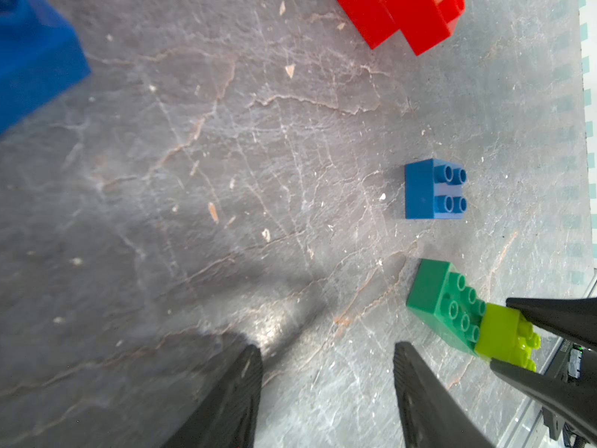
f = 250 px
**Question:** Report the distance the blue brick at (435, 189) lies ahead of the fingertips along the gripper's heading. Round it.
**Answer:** 0.07 meters

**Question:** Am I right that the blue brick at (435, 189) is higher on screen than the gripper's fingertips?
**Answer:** yes

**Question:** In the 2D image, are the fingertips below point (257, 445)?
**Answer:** no

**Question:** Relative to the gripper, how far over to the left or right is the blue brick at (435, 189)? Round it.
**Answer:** right 0.06 meters

